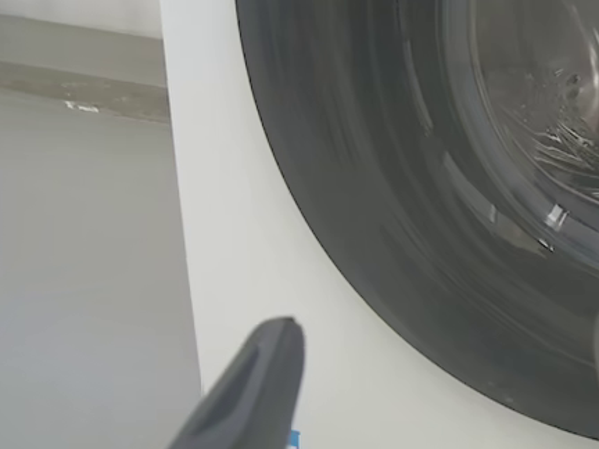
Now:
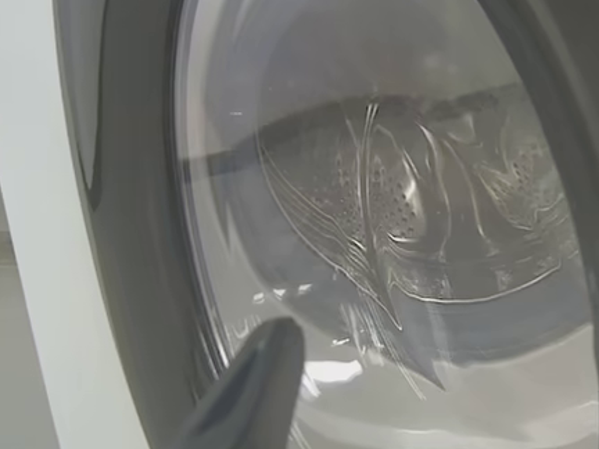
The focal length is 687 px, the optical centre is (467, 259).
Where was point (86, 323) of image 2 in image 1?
[237, 175]
